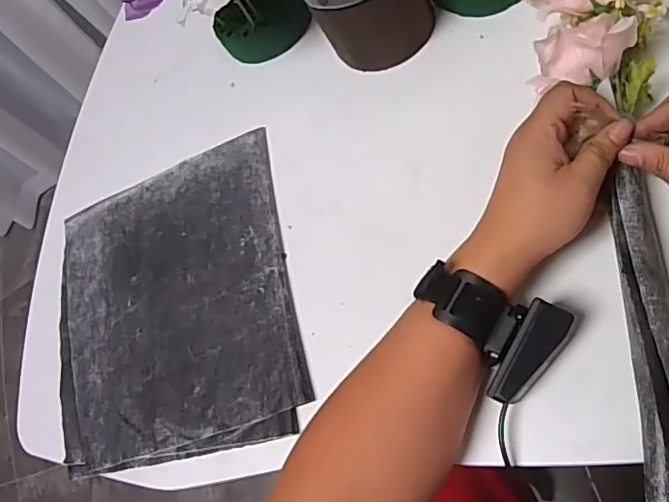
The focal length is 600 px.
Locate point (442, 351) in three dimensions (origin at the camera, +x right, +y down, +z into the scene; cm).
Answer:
(6.2, 5.9, 34.2)

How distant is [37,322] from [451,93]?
19.24 inches

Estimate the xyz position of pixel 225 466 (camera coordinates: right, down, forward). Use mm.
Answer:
(-96, 167, 449)

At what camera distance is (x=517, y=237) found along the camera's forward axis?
0.343m

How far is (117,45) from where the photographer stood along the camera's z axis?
687 millimetres

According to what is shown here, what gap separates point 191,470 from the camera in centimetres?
46.1

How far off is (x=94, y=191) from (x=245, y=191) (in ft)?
0.684

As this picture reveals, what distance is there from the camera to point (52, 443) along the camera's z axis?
0.535 meters

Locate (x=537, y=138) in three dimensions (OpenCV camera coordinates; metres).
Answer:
(0.122, -0.069, 0.341)

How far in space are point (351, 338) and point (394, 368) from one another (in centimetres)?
9.2

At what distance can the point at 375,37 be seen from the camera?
0.464 metres

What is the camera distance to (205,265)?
1.676 feet

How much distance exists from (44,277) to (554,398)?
1.758ft

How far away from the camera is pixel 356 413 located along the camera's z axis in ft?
1.131

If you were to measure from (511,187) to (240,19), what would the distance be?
0.336m

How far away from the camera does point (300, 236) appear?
1.584 feet

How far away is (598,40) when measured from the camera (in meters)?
0.355
